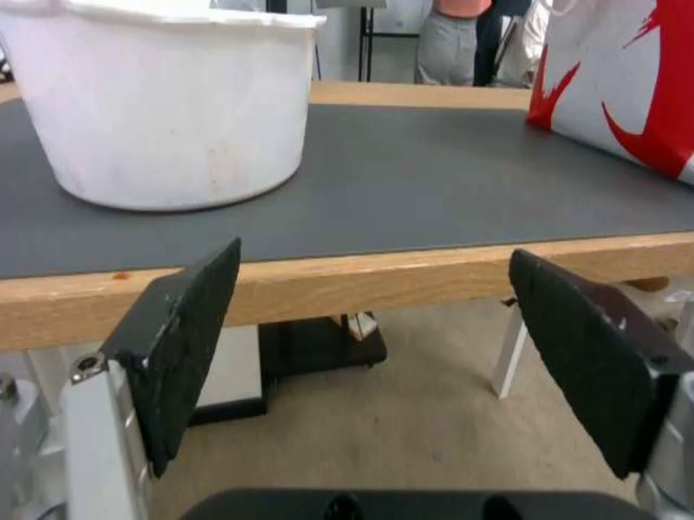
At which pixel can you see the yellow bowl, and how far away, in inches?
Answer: No yellow bowl visible.
